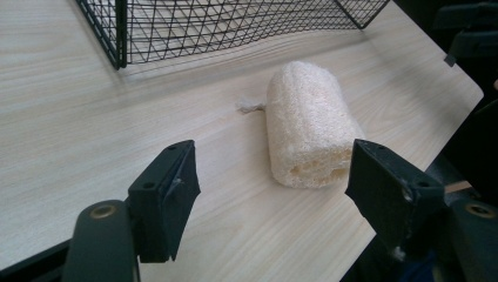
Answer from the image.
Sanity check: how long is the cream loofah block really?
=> about 9.2 cm
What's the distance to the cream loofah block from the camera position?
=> about 15.6 cm
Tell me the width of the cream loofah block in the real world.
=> about 5.7 cm
